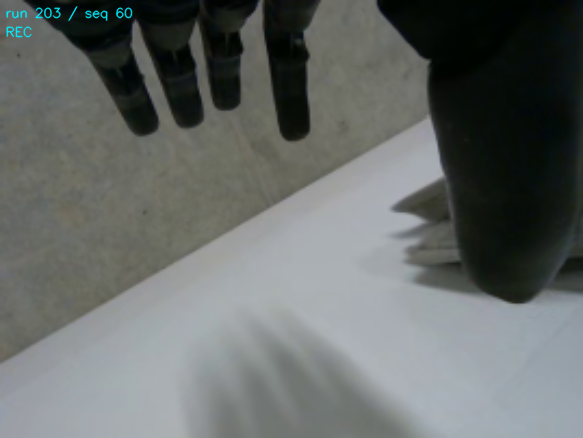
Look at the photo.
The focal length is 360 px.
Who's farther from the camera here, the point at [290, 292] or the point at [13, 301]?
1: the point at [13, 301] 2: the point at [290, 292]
1: the point at [13, 301]
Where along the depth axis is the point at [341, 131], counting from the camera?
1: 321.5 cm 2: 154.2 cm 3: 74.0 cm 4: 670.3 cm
3: 74.0 cm
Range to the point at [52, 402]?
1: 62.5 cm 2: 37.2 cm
2: 37.2 cm
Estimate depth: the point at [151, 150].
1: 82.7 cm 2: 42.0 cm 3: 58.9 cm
3: 58.9 cm
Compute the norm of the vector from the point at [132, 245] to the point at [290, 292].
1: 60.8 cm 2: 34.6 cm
2: 34.6 cm
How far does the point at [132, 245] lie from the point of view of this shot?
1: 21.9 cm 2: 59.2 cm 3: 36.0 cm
2: 59.2 cm
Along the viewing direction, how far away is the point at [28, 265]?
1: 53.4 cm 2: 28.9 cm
1: 53.4 cm
